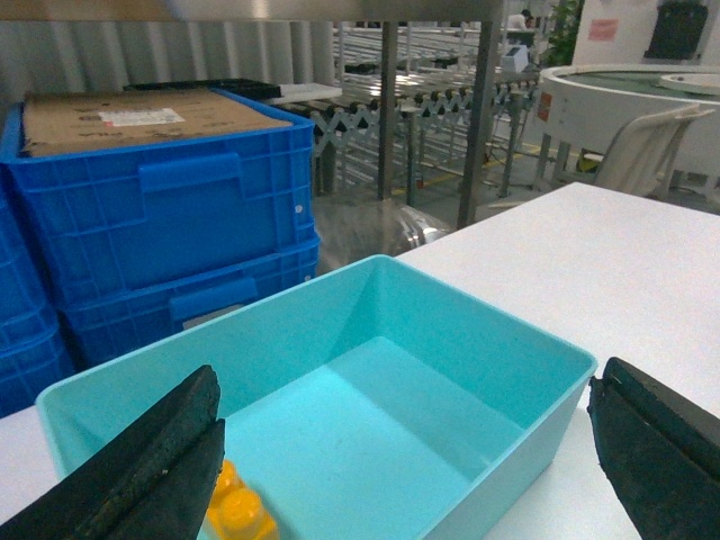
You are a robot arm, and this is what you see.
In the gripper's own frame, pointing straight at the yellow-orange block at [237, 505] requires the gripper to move down.
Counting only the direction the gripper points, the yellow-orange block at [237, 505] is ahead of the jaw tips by 9 centimetres.
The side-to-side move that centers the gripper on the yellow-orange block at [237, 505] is 9 centimetres left.
